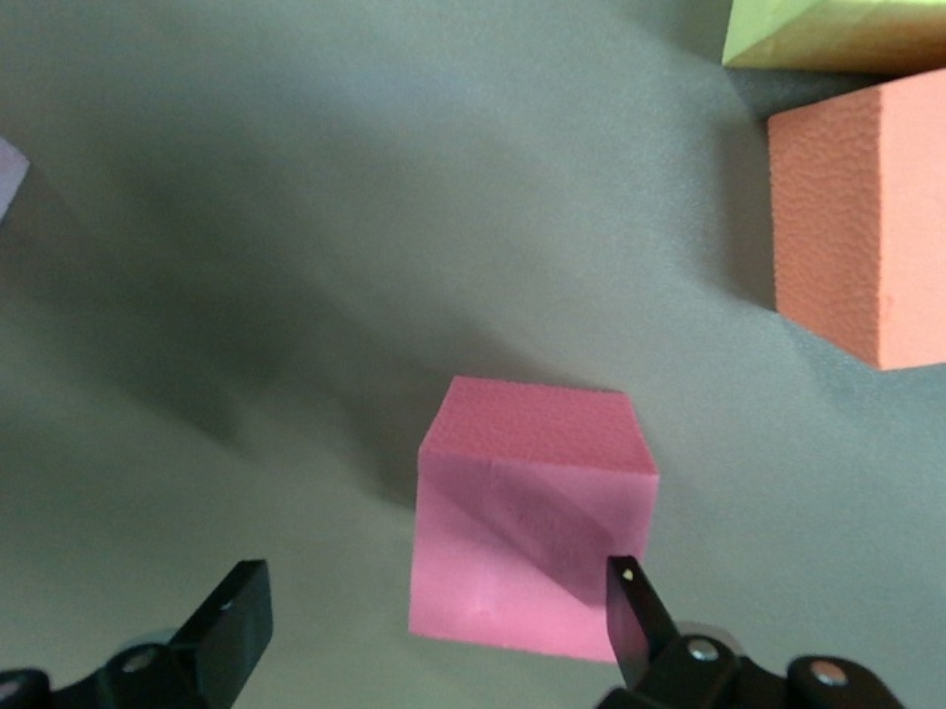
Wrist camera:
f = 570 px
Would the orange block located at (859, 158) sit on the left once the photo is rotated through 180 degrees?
yes
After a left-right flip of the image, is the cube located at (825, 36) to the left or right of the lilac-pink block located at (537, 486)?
left
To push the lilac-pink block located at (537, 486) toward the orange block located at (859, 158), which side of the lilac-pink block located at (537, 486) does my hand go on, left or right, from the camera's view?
left
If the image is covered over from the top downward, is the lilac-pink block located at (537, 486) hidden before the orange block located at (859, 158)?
no
